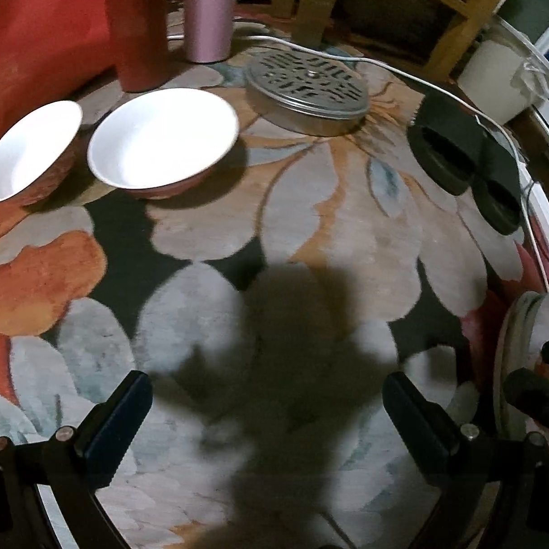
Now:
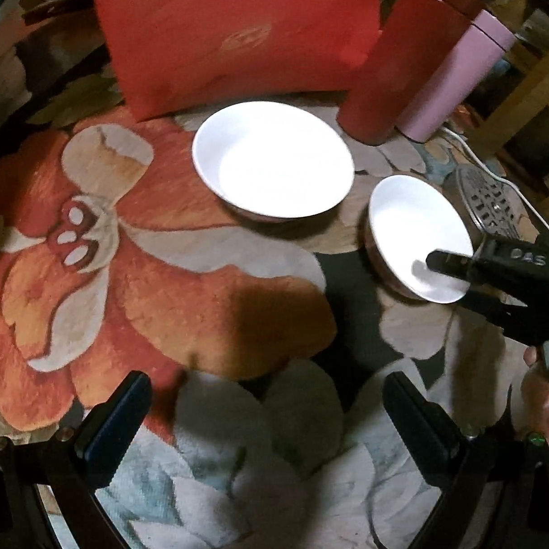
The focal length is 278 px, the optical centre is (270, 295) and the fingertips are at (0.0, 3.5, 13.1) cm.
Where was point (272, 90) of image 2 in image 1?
[50, 99]
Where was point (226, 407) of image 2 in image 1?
[37, 360]
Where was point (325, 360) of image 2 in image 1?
[100, 293]
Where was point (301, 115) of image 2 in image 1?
[51, 108]
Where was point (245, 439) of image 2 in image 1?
[55, 387]
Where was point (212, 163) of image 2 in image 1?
[4, 180]
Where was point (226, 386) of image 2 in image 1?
[32, 341]
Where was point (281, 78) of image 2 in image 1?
[51, 86]
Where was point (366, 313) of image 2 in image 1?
[136, 234]
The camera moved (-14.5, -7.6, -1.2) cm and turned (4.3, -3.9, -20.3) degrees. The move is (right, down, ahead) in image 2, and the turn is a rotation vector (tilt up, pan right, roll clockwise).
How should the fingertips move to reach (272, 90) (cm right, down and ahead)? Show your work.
In image 1: (50, 99)
Lens distortion: too large to triangulate
Estimated depth: about 23.3 cm
Right of the camera: about 0.2 cm
Down from the camera: about -21.4 cm
From the fingertips = (right, down, depth) - fingertips = (0.2, -21.4, 23.3) - (0.0, 3.5, 13.1) = (0.2, -24.9, 10.2) cm
Would closing now pinch that exact spot? no
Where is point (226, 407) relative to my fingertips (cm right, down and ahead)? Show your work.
In image 1: (37, 360)
Lens distortion: too large to triangulate
Estimated depth: about 17.3 cm
Right of the camera: about -2.9 cm
Down from the camera: about 7.5 cm
From the fingertips = (right, down, depth) - fingertips = (-2.9, 7.5, 17.3) - (0.0, 3.5, 13.1) = (-2.9, 4.0, 4.2) cm
Would closing now pinch that exact spot? no
